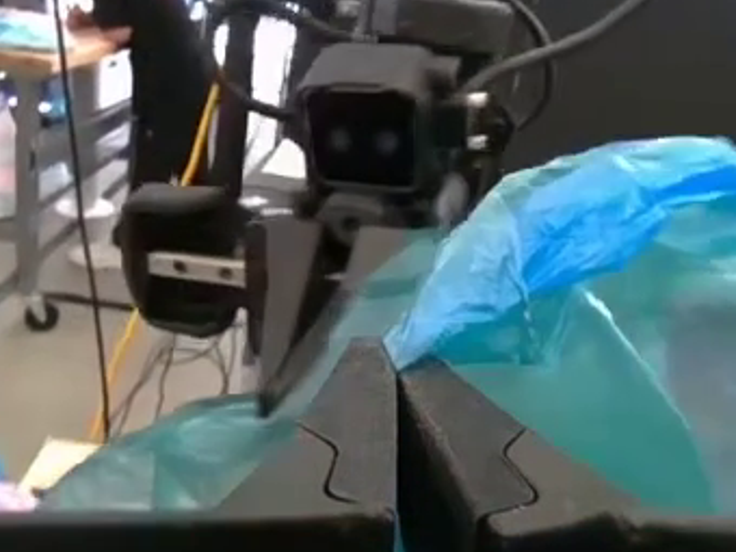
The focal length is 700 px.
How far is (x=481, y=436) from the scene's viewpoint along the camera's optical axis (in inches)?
2.90

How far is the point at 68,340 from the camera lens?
102.05 inches

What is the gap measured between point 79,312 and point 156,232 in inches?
107.89

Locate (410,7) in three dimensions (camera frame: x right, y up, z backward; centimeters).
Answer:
(1.7, 10.8, -28.0)

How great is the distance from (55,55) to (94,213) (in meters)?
1.229

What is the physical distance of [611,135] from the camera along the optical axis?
97.32 inches

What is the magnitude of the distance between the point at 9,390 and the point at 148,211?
2314 millimetres

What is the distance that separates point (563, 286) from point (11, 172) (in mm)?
2919

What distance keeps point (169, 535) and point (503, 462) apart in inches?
1.61

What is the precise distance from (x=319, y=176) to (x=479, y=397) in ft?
0.634

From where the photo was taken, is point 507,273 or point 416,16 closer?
point 507,273

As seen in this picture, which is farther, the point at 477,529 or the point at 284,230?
the point at 284,230

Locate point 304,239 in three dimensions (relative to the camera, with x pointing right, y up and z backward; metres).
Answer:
(-0.023, 0.013, -0.249)

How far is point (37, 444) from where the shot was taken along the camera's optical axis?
2.047 meters

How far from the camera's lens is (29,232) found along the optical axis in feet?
8.586

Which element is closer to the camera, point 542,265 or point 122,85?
point 542,265

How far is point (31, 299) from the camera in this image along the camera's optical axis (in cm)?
267.0

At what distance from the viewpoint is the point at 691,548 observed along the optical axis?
0.036 meters

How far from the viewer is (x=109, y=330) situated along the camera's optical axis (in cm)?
271.4

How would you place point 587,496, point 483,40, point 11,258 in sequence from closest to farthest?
point 587,496 < point 483,40 < point 11,258

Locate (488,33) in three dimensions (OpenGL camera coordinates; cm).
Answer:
(4.9, 9.9, -28.5)

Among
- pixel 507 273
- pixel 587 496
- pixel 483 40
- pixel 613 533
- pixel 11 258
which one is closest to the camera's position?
pixel 613 533

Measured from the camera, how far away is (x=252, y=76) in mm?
1002
